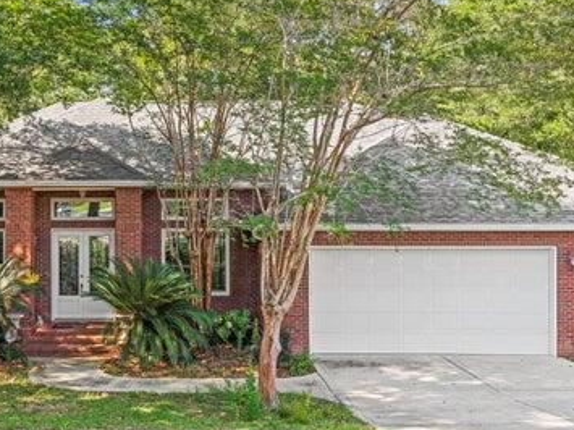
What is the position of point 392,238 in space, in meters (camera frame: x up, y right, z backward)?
(-0.46, 2.01, -12.76)

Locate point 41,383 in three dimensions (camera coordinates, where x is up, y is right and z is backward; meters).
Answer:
(-2.83, -4.12, -10.16)

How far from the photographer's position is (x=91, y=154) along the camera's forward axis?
45.0 ft

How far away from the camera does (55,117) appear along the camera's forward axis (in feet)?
50.8

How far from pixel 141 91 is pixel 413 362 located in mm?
7120

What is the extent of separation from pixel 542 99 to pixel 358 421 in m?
4.94

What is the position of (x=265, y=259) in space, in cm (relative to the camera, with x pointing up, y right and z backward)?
(-62, -32, -882)

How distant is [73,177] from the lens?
12788 millimetres

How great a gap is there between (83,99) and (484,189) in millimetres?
9077

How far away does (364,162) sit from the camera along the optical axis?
11093 millimetres

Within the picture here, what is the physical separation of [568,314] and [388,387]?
16.1 feet

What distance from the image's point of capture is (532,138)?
49.8 ft

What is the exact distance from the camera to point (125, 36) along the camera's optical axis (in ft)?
32.4

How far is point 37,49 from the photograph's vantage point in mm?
10258

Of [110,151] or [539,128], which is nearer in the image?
[110,151]

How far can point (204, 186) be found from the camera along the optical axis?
1212cm

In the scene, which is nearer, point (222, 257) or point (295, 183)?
point (295, 183)

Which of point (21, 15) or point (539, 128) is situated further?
point (539, 128)

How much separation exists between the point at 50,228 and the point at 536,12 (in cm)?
1041

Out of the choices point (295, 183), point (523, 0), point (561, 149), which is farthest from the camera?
point (561, 149)

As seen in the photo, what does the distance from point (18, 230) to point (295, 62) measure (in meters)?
7.55

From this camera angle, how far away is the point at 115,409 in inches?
337

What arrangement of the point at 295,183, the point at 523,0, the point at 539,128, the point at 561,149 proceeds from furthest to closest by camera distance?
the point at 539,128, the point at 561,149, the point at 295,183, the point at 523,0
